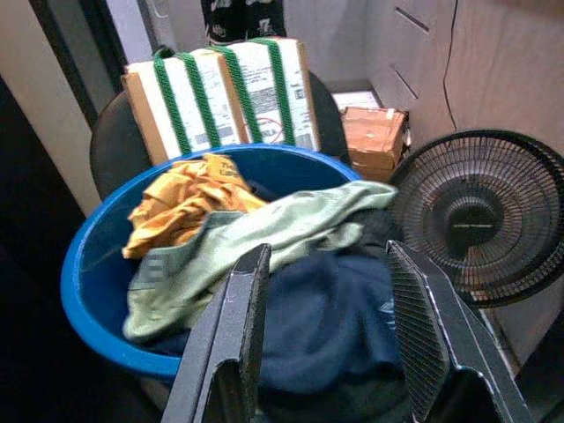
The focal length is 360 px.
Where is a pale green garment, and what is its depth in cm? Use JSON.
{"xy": [264, 233], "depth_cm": 33.6}
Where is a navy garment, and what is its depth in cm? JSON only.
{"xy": [336, 327], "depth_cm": 22.0}
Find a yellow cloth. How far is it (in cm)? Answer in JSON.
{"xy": [181, 204], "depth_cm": 40.3}
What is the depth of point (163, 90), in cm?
48.0
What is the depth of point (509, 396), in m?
0.062
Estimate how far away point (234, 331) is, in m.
0.074
